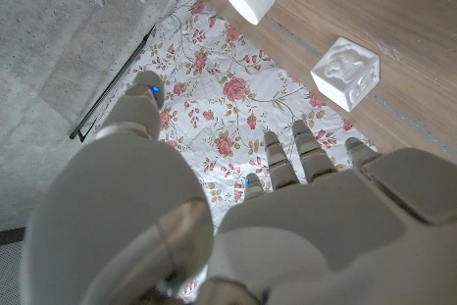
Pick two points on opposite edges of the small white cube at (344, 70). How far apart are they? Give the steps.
Actual size ≈ 6.8 cm
Edge pixels: (326, 54), (369, 91)
Size in pixels = √((369 - 326)² + (91 - 54)²) = 57 px
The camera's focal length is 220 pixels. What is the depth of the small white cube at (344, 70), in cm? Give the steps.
Distance from the camera = focal length × actual size / size in pixels = 220 × 6.8 / 57 = 26.2 cm
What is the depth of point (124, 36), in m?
0.963
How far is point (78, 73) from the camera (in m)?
0.937
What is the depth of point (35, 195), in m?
1.190
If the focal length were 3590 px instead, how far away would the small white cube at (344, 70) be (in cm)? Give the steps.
Distance from the camera = focal length × actual size / size in pixels = 3590 × 6.8 / 57 = 428.3 cm
